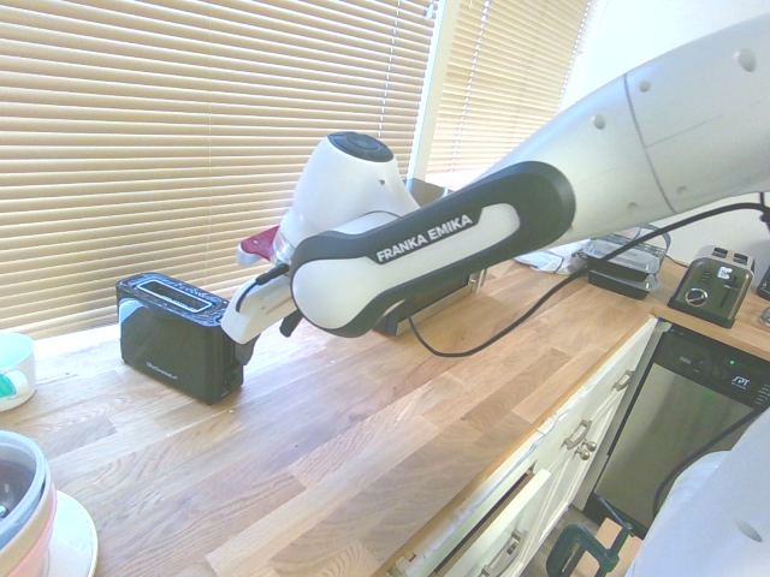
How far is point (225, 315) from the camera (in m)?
0.547
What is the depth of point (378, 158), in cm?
47.2
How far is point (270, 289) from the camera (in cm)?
53.9
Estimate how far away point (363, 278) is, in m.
0.397
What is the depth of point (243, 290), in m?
0.511
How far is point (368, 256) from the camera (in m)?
0.390
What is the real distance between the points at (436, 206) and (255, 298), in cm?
25.4
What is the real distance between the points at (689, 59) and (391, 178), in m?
0.259
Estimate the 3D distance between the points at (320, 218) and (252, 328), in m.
0.161
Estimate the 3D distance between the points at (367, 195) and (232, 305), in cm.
19.8
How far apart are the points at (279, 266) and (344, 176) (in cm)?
14.1
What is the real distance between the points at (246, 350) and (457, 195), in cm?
39.2
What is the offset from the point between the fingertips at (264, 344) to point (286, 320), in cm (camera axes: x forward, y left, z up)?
1.5, -3.0, 3.4
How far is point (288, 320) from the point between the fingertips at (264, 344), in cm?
4.9
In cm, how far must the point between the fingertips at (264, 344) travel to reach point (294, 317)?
5.7
